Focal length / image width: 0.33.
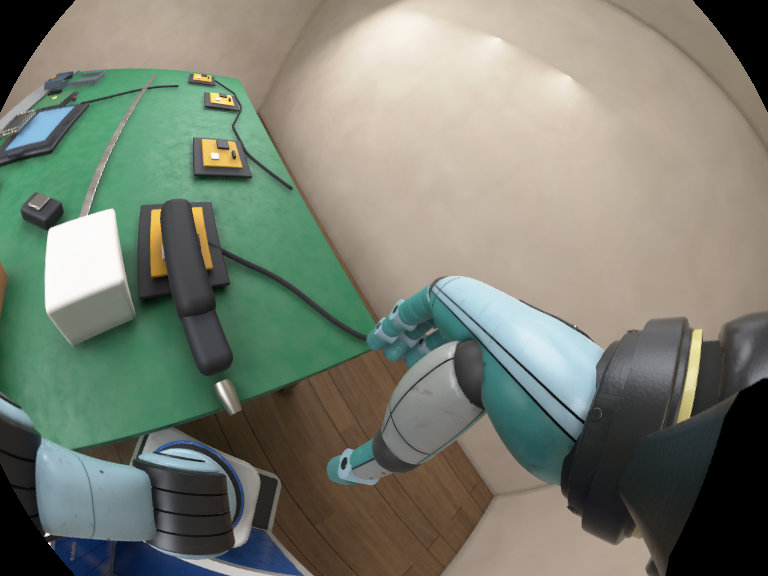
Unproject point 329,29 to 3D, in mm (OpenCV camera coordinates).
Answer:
(-600, -2847, 1714)

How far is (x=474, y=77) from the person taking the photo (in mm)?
1046

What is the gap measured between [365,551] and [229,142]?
1.925 m

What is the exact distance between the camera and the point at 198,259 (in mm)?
386

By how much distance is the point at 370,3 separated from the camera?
1.325m

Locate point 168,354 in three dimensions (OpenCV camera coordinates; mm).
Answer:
(-405, 125, 346)

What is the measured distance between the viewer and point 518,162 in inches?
40.62

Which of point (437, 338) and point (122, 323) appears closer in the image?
point (437, 338)

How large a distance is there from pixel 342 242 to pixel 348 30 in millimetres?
2198

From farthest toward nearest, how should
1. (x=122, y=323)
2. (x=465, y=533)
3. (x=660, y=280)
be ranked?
1. (x=465, y=533)
2. (x=660, y=280)
3. (x=122, y=323)

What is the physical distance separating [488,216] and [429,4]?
1.790 meters

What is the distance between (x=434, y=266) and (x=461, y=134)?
786mm

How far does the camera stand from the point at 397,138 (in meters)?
1.468

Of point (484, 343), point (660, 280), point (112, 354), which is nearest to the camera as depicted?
point (484, 343)

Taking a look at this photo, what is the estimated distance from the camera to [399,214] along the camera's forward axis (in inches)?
61.33

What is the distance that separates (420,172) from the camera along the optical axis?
1408mm

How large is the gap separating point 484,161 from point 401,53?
113.2 centimetres

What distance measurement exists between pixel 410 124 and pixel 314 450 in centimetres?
191.5

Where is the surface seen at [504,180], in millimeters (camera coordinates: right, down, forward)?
(605, -539, 1101)

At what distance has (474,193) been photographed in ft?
4.003

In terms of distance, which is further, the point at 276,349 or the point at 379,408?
the point at 379,408

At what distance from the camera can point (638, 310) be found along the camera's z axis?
0.739 m

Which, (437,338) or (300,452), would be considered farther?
(300,452)
